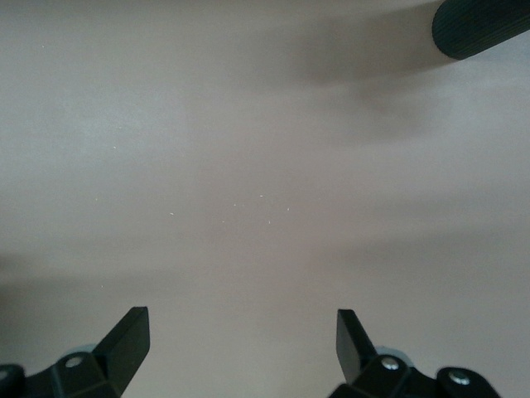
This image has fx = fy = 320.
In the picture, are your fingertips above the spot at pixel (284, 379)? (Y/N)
Y
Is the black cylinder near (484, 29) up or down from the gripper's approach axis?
up
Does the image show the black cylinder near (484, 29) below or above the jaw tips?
above
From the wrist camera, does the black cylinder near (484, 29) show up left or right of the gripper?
right
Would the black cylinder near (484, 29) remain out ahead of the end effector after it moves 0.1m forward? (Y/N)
Y
